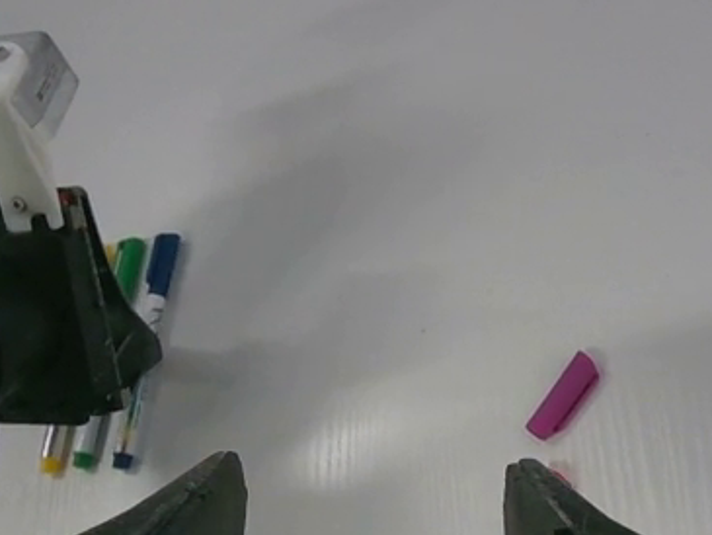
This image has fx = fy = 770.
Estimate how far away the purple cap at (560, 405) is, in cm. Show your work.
Real size ≈ 4.4 cm
Edges: (537, 439), (594, 357)
Size in the image = √((594 - 537)² + (439 - 357)²) = 100 px
Distance from the camera = focal length × real size / size in the image = 770 × 4.4 / 100 = 33.9 cm
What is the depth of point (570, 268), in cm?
36.5
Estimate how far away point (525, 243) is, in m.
0.378
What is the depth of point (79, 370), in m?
0.322
